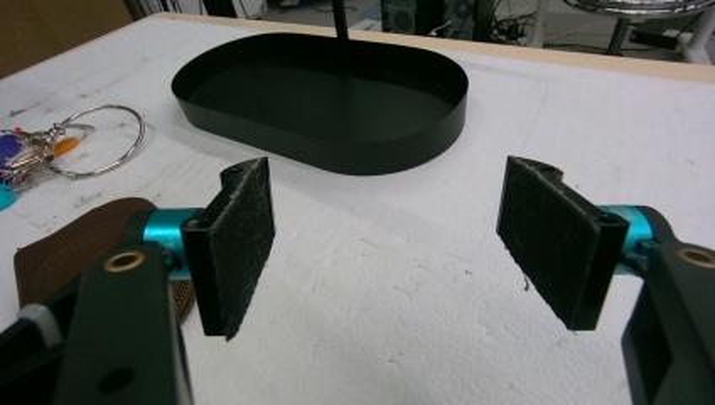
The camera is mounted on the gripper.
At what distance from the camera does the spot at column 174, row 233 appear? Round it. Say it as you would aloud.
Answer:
eight centimetres
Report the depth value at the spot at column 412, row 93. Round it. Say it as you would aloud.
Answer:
thirty-four centimetres
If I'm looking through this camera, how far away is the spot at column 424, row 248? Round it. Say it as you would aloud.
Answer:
twenty-two centimetres
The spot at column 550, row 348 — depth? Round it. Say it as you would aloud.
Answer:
seventeen centimetres
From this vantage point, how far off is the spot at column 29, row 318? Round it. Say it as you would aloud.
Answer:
seven centimetres
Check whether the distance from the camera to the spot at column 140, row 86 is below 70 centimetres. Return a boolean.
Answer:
true
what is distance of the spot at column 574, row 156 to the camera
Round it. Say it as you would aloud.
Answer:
twenty-six centimetres
